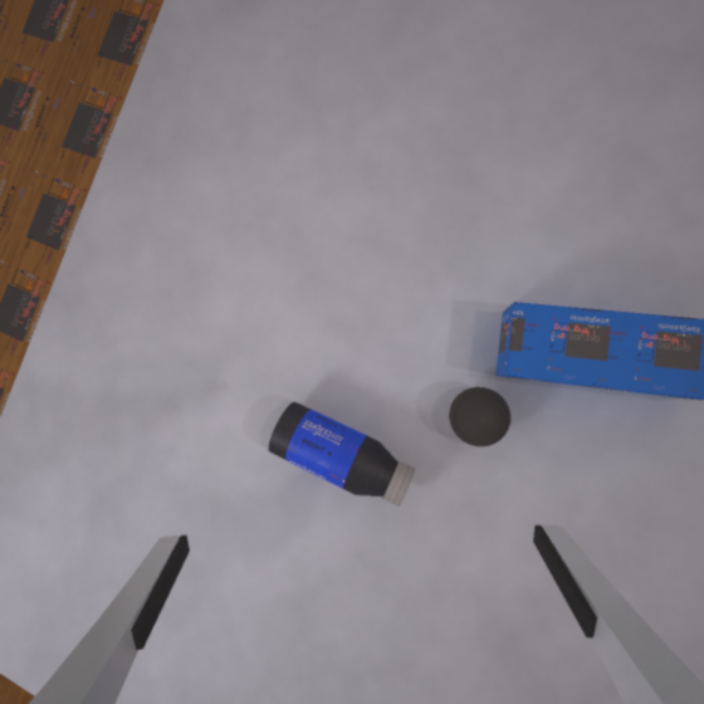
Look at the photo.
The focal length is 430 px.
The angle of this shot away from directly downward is 10°.
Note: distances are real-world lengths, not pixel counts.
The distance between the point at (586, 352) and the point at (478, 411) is 0.078 m.
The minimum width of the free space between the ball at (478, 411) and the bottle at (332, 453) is 0.039 m.
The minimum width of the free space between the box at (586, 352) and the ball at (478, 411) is 0.011 m.
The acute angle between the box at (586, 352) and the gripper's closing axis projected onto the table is 9°.
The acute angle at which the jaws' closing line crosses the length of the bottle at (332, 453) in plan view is 26°.
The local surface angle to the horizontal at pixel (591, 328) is 0°.
